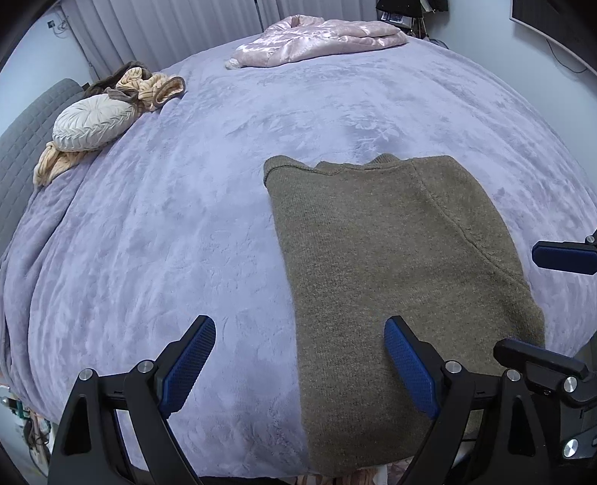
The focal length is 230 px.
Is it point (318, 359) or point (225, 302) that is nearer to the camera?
point (318, 359)

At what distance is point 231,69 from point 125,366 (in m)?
0.894

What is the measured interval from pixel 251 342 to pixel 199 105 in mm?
587

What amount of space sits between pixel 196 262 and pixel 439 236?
9.68 inches

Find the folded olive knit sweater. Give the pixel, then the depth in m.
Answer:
(392,260), 0.166 m

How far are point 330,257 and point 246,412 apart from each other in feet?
0.489

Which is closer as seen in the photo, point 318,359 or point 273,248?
point 318,359

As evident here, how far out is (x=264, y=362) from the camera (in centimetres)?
17.9

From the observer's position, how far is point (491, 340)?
111 mm

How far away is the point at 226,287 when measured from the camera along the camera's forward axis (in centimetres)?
22.4

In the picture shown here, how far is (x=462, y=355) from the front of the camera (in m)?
0.115

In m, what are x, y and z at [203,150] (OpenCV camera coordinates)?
(-0.170, -0.168, 0.376)

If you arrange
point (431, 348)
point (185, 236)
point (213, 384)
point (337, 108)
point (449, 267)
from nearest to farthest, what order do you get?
point (431, 348) → point (449, 267) → point (213, 384) → point (185, 236) → point (337, 108)

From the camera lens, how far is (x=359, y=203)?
206 millimetres

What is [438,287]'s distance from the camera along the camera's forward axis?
14.9 cm

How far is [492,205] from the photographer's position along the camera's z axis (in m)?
0.152

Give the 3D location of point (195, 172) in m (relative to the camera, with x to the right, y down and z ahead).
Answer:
(-0.167, -0.116, 0.346)

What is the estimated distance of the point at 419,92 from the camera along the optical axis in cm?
37.3

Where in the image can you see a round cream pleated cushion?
[93, 125]

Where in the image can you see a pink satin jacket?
(320, 39)
